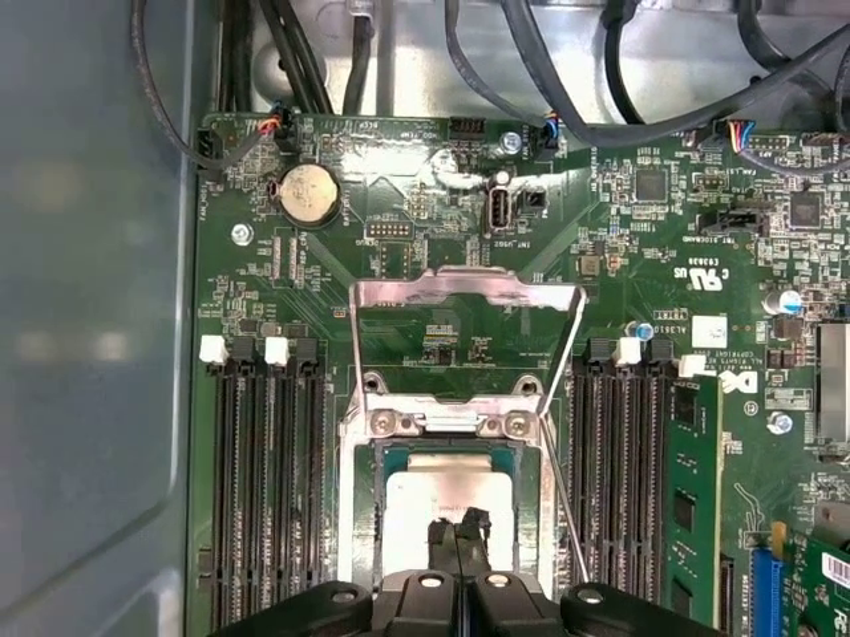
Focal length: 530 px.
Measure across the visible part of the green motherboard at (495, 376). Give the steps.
Real span ~ 22.5 cm
Edge pixels: (194, 376), (817, 376)
Span in the image = 817 - 194 = 623 px
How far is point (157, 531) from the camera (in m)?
0.166
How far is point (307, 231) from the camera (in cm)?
18.7
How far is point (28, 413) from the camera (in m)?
0.107
